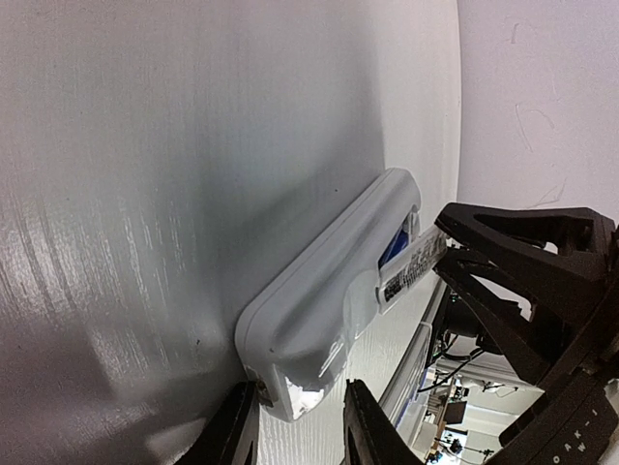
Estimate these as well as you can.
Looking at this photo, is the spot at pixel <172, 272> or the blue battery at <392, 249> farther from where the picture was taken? the blue battery at <392, 249>
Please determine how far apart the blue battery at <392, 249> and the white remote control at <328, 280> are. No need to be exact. 4cm
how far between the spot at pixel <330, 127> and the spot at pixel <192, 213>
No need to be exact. 7cm
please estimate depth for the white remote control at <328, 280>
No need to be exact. 10cm
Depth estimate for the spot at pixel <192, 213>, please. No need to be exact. 7cm
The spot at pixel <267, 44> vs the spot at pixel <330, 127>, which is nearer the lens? the spot at pixel <267, 44>
